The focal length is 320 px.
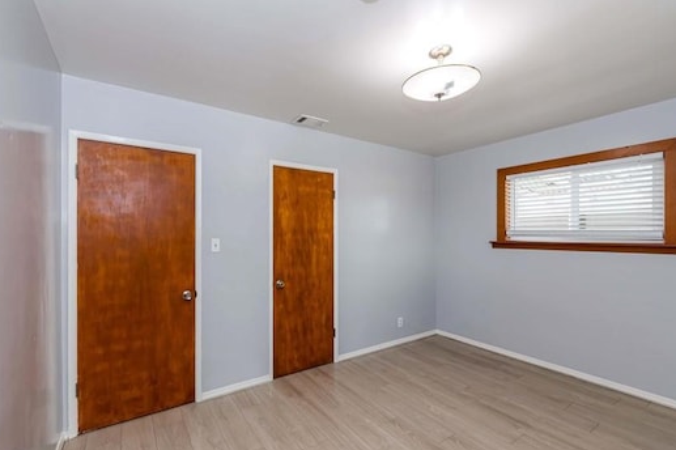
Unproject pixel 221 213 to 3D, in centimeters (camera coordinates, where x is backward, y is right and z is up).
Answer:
(-269, -100, 9)

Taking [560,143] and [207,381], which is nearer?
[207,381]

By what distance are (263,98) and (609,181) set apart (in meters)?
3.16

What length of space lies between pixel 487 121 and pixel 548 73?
35.2 inches

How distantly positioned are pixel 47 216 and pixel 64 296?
0.62 meters

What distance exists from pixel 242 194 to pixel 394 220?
200 centimetres

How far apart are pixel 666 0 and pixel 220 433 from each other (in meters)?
3.44

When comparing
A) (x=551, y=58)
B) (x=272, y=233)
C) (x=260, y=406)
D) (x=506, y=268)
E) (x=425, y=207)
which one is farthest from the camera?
(x=425, y=207)

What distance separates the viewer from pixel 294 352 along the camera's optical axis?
3.12 meters

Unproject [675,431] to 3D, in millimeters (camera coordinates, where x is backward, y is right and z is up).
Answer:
(-2350, 2328, -1434)

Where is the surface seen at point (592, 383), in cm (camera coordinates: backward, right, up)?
(-305, 231, -145)

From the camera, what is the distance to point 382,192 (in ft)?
12.9

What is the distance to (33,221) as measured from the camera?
1.44 meters

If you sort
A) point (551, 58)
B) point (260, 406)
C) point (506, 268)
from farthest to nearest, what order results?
point (506, 268)
point (260, 406)
point (551, 58)

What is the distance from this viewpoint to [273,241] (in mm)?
2991

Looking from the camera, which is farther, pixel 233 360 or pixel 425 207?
pixel 425 207

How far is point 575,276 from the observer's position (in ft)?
10.6

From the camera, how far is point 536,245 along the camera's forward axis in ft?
11.5

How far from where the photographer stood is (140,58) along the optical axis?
192 cm

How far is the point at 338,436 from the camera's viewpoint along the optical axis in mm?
2169

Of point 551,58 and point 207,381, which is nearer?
point 551,58

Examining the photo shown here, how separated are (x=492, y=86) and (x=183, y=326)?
296 cm

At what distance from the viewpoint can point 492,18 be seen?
169 centimetres
